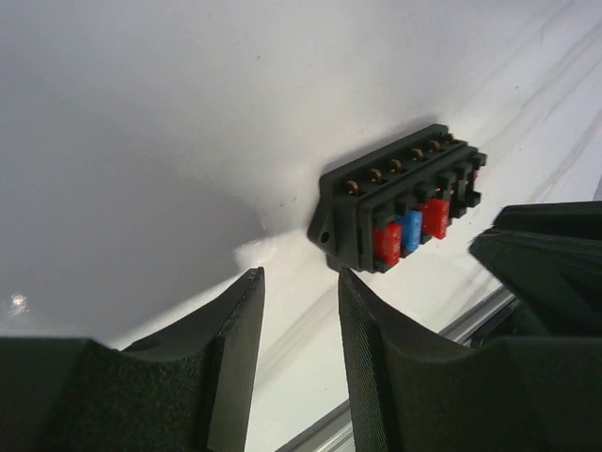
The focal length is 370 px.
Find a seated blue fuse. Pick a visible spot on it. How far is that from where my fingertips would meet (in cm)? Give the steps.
Where the fingertips would meet: at (287, 272), depth ~ 15.0 cm
Seated blue fuse: at (410, 223), depth ~ 15.0 cm
Forward = object depth - fingertip depth = 15.0 - 15.0 = 0.0 cm
Right of the fingertips ~ 5.0 cm
Down from the fingertips ~ -2.0 cm
Total distance = sqrt(forward**2 + right**2 + down**2) = sqrt(0.0**2 + 5.0**2 + (-2.0)**2) = 5.4 cm
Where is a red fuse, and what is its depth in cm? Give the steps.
Pixel: (388, 239)
Edge pixels: (373, 244), (400, 244)
Apparent span = 400 - 373 = 27 px
Physical span ~ 1.0 cm
Distance = focal length * physical span / apparent span = 370 * 1.0 / 27 = 13.7 cm
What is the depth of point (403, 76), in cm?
16.6
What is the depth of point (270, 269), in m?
0.156
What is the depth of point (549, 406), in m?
0.030
